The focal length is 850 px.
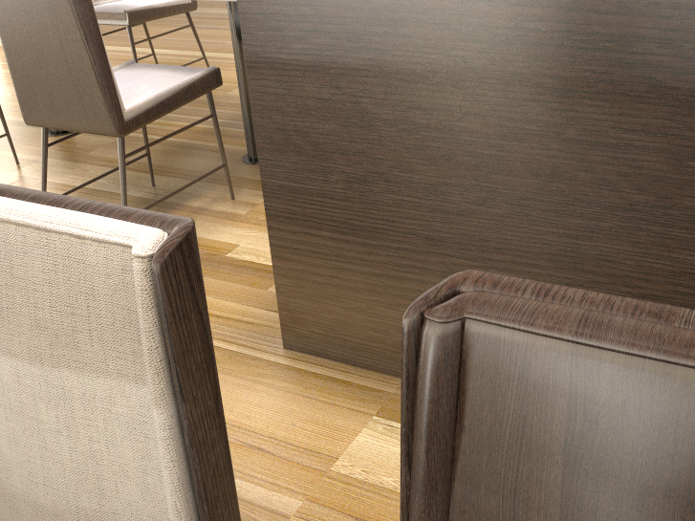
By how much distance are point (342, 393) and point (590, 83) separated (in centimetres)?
91

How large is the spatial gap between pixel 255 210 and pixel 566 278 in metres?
1.51

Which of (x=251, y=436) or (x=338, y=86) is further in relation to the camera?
(x=251, y=436)

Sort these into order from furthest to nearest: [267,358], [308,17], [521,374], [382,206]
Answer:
1. [267,358]
2. [382,206]
3. [308,17]
4. [521,374]

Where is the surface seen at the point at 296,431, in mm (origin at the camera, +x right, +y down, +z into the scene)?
(-109, 369, 1861)

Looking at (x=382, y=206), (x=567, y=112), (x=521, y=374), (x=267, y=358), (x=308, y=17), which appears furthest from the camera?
(x=267, y=358)

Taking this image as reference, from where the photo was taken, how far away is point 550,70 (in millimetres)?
1486

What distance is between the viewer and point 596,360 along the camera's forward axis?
0.47 m

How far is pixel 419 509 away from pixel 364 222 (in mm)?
1319

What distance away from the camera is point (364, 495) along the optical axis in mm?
1669

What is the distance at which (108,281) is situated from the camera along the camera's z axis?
2.16 ft

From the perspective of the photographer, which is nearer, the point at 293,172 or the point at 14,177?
the point at 293,172

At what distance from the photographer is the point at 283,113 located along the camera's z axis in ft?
6.01

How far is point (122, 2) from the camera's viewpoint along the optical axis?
168 inches

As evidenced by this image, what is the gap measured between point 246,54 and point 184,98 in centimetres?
96

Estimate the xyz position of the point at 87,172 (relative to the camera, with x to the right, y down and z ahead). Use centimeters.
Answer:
(-105, -36, 344)

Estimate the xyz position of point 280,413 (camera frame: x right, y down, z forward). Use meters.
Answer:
(-0.15, 0.34, 1.92)

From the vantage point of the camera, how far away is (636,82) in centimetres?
142

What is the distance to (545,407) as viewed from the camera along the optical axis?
0.50m

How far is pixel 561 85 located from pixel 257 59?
0.67 meters

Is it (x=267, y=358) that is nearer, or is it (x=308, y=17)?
(x=308, y=17)

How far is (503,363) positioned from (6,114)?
14.1ft

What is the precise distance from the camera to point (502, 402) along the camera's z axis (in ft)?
1.68
